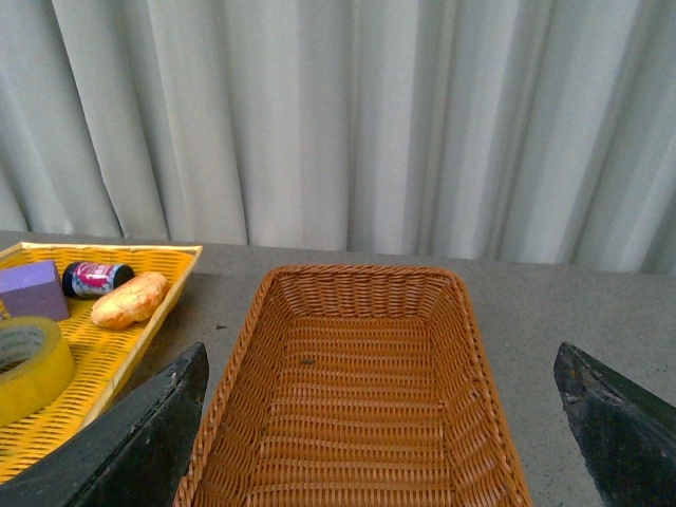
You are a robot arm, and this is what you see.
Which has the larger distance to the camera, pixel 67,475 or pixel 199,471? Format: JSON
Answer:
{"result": "pixel 199,471"}
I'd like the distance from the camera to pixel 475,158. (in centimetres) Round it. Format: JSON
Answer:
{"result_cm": 62}
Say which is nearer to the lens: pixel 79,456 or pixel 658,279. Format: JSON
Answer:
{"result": "pixel 79,456"}
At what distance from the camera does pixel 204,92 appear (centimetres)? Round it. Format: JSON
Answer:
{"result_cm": 58}
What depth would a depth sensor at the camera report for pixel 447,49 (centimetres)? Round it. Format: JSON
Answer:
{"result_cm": 57}
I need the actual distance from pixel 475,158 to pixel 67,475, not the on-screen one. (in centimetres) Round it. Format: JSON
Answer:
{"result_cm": 63}
